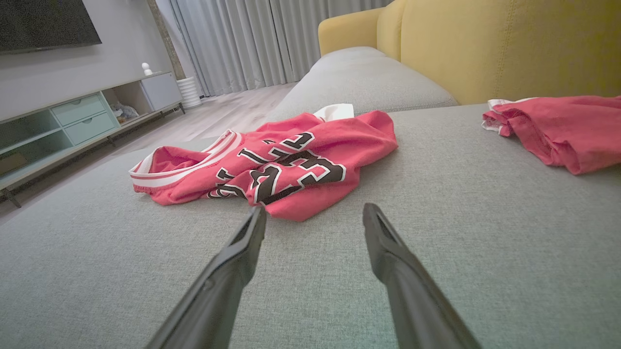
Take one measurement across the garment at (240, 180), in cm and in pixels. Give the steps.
Physical size ≈ 30.0 cm
Edges: (154, 200), (397, 146)
Size in the image = √((397 - 154)² + (200 - 146)²) = 249 px
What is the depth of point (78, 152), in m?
1.773
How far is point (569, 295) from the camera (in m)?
0.138
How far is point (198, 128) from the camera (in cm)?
220.4
